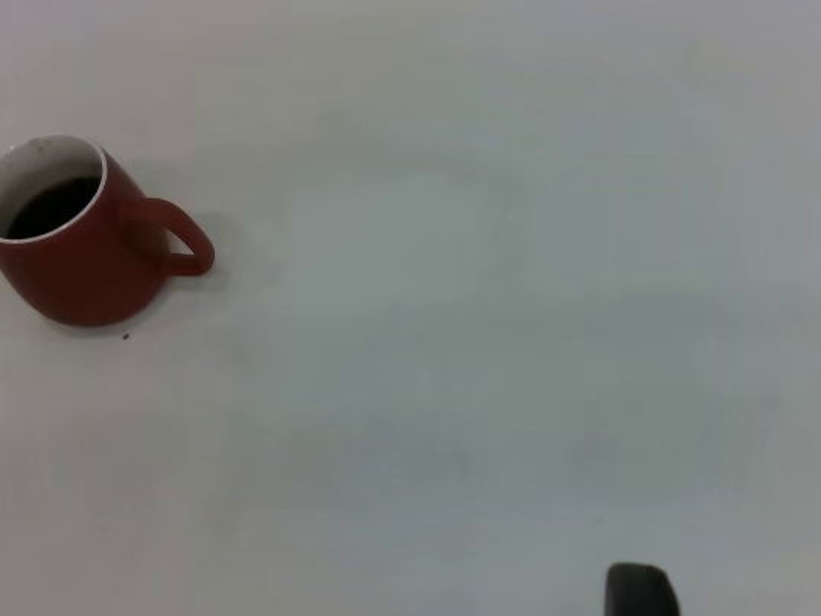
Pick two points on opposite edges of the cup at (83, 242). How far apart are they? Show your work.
Physical span ~ 10.1 cm
Edge pixels: (33, 308), (132, 178)
Span in pixels = sqrt((132 - 33)**2 + (308 - 178)**2) = 163 px
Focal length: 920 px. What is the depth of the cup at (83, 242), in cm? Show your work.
Depth = focal length * physical span / span in pixels = 920 * 10.1 / 163 = 57.0 cm
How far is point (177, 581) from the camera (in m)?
0.50
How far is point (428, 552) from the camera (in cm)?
50.1
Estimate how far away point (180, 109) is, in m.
0.68
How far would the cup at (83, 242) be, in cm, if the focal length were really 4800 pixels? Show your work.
Depth = focal length * physical span / span in pixels = 4800 * 10.1 / 163 = 297.4 cm
